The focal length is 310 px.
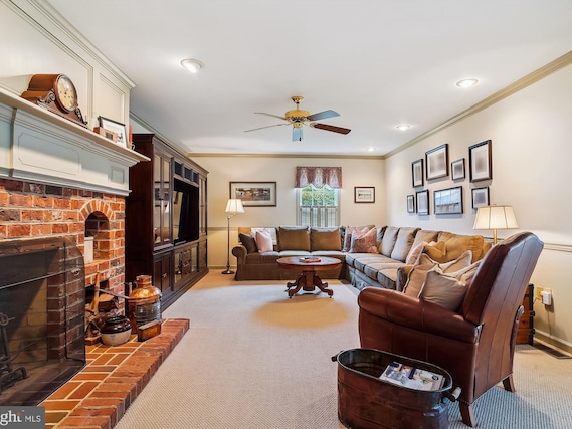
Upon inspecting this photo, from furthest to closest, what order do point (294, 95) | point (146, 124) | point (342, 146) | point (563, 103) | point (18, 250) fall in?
point (342, 146) → point (146, 124) → point (294, 95) → point (563, 103) → point (18, 250)

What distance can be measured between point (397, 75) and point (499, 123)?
131 centimetres

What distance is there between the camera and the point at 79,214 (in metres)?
2.36

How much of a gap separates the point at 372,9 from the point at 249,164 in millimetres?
4849

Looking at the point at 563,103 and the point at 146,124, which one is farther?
the point at 146,124

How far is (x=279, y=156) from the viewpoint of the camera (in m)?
6.63

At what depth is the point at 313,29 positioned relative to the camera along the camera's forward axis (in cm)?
223

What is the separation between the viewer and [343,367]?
158 centimetres

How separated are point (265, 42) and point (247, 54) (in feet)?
0.81

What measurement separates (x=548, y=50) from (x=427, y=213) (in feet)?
9.00

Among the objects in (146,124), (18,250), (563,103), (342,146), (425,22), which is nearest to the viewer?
(18,250)

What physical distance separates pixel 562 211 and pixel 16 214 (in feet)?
12.8

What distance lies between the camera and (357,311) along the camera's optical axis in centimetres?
359

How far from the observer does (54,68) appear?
7.16 feet

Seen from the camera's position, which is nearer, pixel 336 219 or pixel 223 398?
pixel 223 398

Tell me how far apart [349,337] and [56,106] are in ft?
9.25

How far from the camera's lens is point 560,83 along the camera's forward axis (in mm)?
2550

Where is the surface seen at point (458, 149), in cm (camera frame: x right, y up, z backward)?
(226, 85, -400)

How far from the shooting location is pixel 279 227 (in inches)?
248

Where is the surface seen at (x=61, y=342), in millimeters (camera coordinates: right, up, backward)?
(-1423, -814, -2052)

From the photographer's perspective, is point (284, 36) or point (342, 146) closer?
point (284, 36)

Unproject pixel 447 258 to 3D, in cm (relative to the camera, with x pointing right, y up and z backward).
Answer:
(178, -48, -336)

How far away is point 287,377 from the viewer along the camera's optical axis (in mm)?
2177
